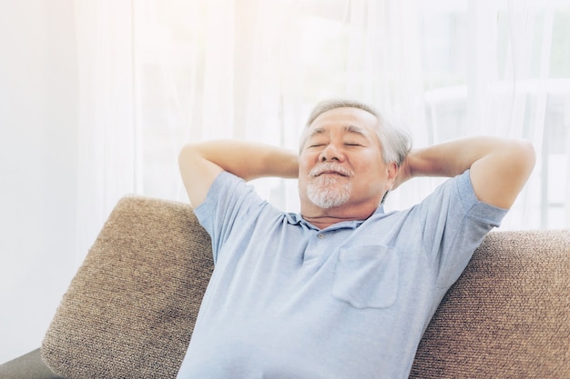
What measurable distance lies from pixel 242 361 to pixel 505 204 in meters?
0.64

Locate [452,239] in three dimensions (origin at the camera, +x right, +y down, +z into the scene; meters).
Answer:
(0.36, 0.11, 1.33)

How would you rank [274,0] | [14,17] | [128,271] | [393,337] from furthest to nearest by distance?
[14,17], [274,0], [128,271], [393,337]

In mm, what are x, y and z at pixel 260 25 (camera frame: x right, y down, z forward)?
(-82, -555, 2102)

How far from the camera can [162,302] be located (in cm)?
159

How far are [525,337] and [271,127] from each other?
115 cm

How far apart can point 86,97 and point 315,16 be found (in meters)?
1.03

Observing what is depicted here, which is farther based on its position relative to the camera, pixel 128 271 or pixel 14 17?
pixel 14 17

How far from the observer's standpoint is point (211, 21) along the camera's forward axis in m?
2.20

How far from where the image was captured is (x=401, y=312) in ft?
4.23

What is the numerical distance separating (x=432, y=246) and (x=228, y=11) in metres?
1.24

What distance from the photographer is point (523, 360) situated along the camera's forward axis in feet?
4.12

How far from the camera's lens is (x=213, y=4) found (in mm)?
2193

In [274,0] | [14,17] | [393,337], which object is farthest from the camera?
[14,17]

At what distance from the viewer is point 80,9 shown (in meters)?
2.50

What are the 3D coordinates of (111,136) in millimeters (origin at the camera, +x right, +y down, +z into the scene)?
(-682, -208, 2441)

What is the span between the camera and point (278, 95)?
2.12m

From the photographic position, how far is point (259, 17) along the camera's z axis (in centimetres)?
211

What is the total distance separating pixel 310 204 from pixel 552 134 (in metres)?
0.72

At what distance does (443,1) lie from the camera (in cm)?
188

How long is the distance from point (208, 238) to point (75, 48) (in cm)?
147

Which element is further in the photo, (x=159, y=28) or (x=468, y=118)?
(x=159, y=28)

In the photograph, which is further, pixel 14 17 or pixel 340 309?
pixel 14 17
